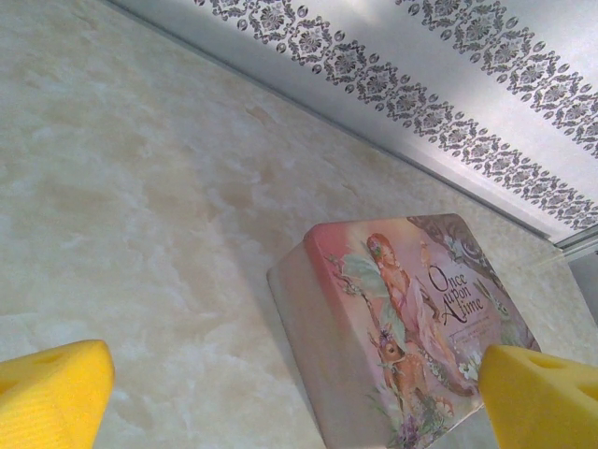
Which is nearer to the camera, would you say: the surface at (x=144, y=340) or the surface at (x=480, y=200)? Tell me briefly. The surface at (x=144, y=340) is nearer the lens.
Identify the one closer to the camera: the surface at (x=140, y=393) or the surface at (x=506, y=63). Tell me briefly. The surface at (x=140, y=393) is nearer.
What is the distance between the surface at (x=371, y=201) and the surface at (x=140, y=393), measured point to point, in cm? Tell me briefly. It comes to 37.0 centimeters.
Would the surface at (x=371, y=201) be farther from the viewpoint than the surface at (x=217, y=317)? Yep.
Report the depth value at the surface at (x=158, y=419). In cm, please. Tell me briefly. Depth: 25.0 centimeters.
